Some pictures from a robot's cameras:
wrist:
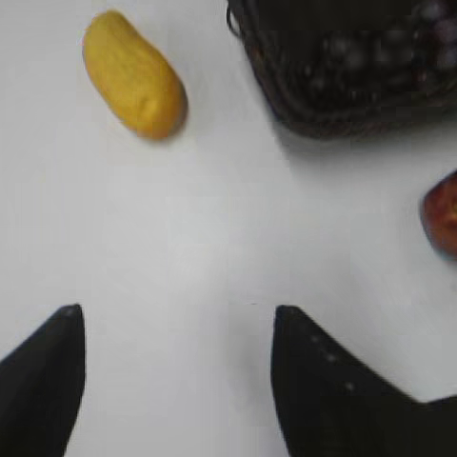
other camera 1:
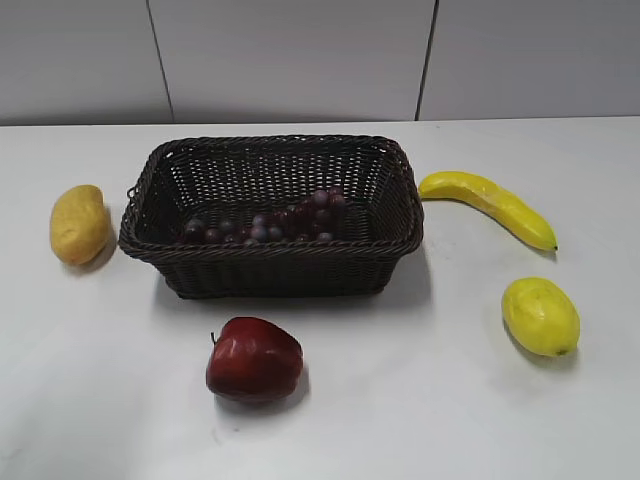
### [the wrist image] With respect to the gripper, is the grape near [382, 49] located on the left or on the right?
right

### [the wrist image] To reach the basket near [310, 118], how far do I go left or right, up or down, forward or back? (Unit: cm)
right: 8.6 / up: 2.2 / forward: 19.5

